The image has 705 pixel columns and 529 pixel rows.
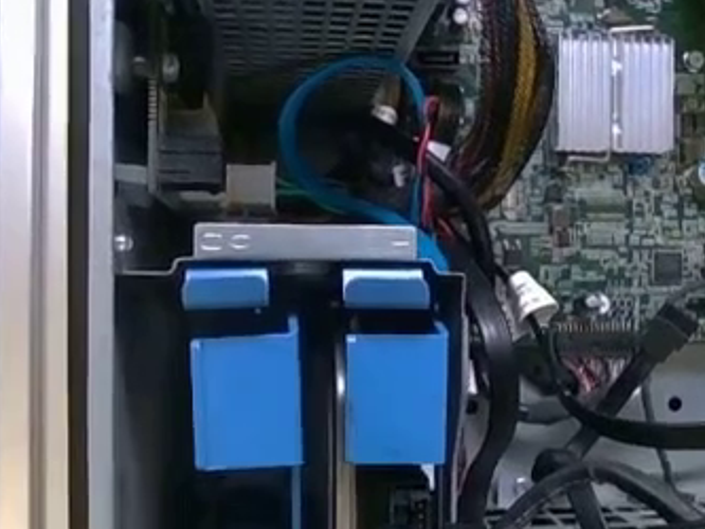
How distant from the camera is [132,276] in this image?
159mm

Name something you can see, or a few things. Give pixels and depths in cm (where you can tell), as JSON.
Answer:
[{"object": "disk", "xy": [396, 400], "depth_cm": 16.5}, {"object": "black cable connector", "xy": [403, 523]}]

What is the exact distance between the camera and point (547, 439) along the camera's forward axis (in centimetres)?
30.5

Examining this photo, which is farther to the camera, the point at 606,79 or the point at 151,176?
the point at 606,79

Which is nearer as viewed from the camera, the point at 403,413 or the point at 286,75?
the point at 403,413

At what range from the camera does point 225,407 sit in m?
0.162

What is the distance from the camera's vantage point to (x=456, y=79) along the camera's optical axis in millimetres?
300

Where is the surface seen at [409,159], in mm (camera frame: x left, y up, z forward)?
(-15, 28, 225)

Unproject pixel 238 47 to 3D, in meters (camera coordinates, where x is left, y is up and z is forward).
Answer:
(0.029, 0.055, 0.215)

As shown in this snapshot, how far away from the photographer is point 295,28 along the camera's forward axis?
202mm

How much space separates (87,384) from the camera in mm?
149

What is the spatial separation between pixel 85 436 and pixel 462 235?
11.7 centimetres

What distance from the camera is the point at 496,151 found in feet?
0.792

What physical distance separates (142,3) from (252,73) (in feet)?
0.213

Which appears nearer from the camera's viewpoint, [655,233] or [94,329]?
[94,329]

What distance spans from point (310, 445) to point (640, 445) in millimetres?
184

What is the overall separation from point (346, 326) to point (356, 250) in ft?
0.050

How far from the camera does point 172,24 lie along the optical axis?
0.601 ft
